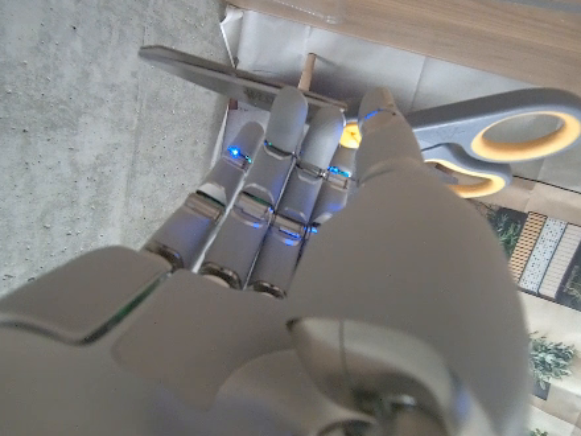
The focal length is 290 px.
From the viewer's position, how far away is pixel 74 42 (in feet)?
1.582

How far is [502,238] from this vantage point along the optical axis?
1.653ft

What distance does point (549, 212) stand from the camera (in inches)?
18.63

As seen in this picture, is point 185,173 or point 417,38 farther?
point 185,173

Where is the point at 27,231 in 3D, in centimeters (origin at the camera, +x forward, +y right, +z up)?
(51.9, -44.3, -2.2)

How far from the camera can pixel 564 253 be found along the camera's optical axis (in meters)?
0.476

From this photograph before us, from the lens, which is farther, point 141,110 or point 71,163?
point 141,110

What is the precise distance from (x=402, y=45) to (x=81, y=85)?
1.827ft

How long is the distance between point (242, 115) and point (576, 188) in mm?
676

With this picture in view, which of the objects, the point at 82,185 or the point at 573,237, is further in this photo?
the point at 82,185

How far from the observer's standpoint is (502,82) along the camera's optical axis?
1.601 ft

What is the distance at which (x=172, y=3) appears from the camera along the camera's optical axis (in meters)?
0.600

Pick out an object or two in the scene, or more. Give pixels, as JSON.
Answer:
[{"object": "scissors", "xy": [485, 127]}]

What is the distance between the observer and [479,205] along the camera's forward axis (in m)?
0.509

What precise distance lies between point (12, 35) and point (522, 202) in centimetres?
80.5

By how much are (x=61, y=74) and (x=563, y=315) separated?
921 millimetres

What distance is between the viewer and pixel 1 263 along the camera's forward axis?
1.654ft

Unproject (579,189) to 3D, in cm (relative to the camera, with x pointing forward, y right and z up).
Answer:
(45.5, 47.6, 4.3)
